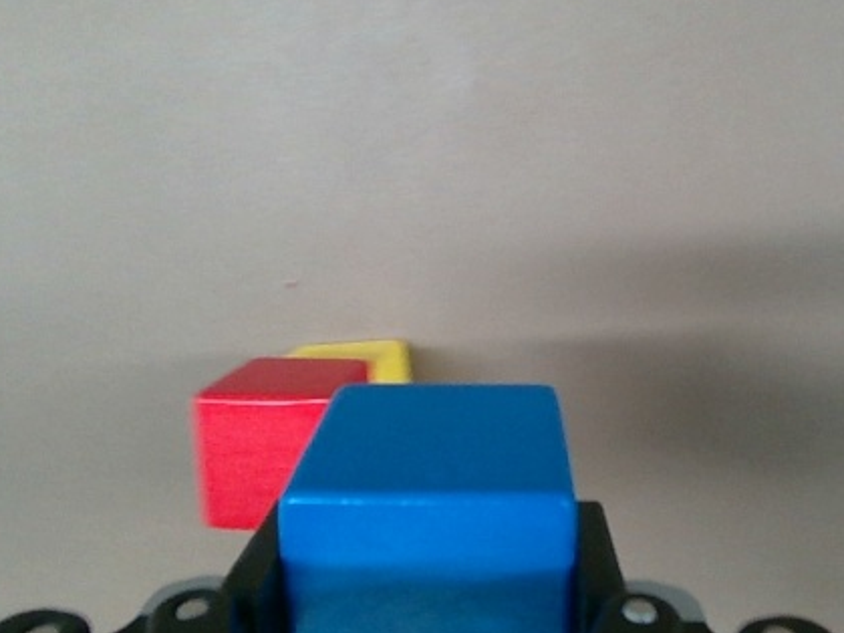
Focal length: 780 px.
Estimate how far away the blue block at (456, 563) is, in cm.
12.2
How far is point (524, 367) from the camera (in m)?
0.338
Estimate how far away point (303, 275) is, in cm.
34.2
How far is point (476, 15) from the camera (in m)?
0.317
